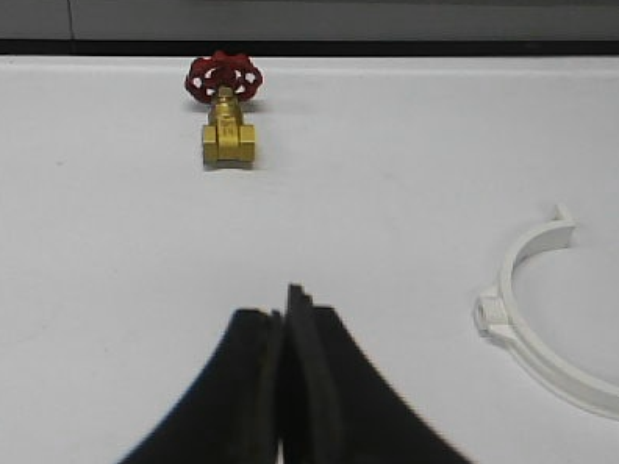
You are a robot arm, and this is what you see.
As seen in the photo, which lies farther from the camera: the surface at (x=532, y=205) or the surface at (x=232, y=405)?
surface at (x=532, y=205)
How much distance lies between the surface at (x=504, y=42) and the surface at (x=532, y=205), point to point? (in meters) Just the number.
0.172
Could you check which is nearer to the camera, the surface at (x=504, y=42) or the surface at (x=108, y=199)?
surface at (x=108, y=199)
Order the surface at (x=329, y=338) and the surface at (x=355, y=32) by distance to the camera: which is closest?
surface at (x=329, y=338)
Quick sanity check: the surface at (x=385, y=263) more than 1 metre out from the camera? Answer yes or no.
No
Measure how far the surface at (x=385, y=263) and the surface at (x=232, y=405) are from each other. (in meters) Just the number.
0.367
